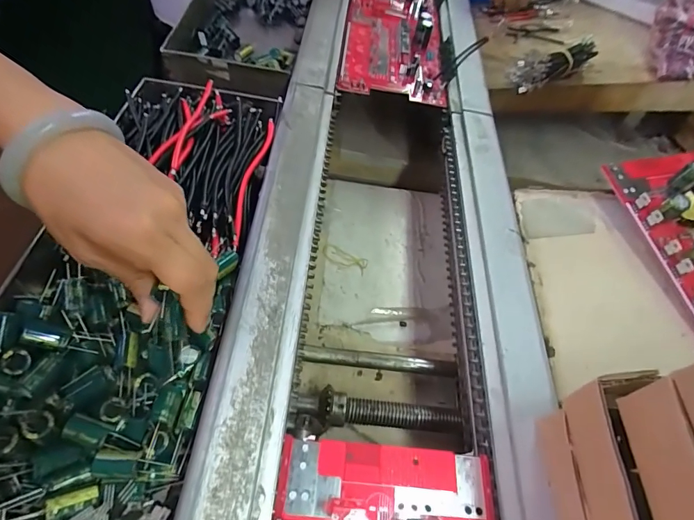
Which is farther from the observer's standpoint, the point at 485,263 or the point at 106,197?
the point at 485,263

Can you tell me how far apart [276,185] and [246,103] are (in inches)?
6.05

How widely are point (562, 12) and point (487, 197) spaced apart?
17.71 inches

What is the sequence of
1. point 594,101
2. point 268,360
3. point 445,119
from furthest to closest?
point 594,101 → point 445,119 → point 268,360

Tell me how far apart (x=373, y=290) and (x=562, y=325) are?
7.30 inches

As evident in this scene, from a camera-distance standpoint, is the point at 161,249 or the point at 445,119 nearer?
the point at 161,249

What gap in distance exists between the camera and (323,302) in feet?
1.41

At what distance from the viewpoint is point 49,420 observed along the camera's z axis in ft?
0.80

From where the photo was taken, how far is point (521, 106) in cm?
55.8

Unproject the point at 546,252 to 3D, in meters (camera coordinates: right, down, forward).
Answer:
(0.178, -0.007, 0.364)

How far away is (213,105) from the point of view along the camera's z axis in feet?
1.41

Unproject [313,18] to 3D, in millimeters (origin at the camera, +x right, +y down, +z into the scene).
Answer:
(-55, -402, 678)

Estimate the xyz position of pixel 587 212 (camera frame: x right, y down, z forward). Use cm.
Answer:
(22.7, -4.5, 38.6)

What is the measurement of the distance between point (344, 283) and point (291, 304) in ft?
0.49

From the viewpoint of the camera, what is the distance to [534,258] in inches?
14.14

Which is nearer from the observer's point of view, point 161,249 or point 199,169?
point 161,249

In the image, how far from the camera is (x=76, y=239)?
0.751 ft

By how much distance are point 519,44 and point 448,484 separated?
0.61 meters

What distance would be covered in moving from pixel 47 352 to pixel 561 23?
75.6 centimetres

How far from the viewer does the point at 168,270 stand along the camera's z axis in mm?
235

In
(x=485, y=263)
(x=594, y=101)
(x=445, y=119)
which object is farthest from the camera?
(x=594, y=101)

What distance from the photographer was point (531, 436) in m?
0.26

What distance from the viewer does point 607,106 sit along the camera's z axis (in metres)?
0.54
